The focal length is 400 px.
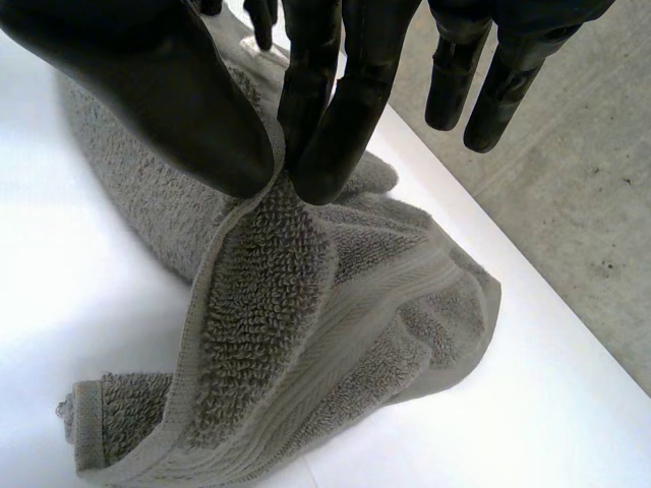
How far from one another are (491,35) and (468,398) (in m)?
0.587

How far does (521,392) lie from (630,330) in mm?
267

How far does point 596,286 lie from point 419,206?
0.920ft

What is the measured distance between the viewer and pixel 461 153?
696 millimetres

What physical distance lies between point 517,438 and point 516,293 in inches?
8.82

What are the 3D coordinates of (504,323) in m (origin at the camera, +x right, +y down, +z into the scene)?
(0.209, 0.096, 0.458)

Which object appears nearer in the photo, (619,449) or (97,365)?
(97,365)

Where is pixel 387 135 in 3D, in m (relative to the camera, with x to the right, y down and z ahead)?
(0.106, -0.172, 0.656)

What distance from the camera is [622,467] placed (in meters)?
0.393

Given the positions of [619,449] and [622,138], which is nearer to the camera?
[619,449]

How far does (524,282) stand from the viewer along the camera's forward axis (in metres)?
0.560

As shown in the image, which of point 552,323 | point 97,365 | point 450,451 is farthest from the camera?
point 552,323

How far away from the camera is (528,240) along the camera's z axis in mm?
623

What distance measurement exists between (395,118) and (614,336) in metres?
0.493

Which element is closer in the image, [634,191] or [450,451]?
[450,451]

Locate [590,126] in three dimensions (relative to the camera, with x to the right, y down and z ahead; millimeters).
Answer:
(382, -163, 565)

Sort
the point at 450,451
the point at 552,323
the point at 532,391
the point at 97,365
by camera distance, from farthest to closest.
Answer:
the point at 552,323
the point at 532,391
the point at 450,451
the point at 97,365

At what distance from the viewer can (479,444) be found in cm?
32.0

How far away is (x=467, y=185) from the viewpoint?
689 millimetres

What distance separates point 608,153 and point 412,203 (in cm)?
28.7

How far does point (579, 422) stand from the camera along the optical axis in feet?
1.331

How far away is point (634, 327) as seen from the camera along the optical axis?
1.744 ft

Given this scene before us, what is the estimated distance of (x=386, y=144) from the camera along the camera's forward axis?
0.623 meters
